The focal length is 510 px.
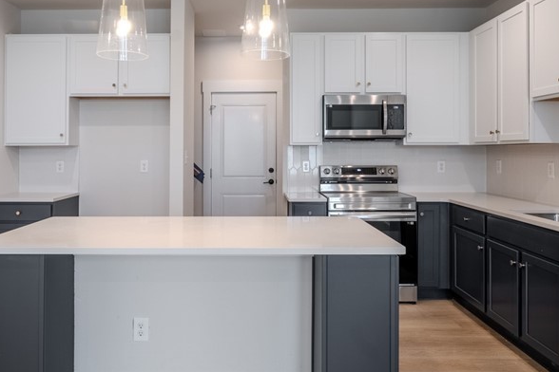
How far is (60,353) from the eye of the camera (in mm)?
2228

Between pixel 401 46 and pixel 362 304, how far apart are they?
2.97 metres

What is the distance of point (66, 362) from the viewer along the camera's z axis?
2303 mm

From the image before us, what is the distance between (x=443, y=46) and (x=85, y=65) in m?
3.08

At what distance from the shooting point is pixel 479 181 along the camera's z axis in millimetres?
4702

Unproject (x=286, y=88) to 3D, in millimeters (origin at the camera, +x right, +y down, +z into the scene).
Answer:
(70, -879, 4564)

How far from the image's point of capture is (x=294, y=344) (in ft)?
7.84

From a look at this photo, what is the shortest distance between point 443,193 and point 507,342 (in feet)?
5.37

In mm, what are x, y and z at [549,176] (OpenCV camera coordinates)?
(1944, -74, 3618)

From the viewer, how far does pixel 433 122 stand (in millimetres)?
4381

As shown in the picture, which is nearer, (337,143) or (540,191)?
(540,191)

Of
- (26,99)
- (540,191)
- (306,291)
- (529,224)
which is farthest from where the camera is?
(26,99)

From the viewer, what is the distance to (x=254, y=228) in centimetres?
233

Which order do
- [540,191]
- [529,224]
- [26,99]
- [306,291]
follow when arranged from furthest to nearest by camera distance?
[26,99] → [540,191] → [529,224] → [306,291]

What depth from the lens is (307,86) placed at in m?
4.36

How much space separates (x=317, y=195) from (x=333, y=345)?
2504 mm

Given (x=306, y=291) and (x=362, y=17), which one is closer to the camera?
(x=306, y=291)

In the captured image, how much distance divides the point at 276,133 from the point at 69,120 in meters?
2.03

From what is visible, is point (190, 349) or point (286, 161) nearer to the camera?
point (190, 349)

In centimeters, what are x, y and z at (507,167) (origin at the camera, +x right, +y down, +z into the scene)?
(194, -16, 427)

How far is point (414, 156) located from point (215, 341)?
9.62 feet

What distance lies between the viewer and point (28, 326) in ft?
6.59

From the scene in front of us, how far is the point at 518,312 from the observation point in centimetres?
302
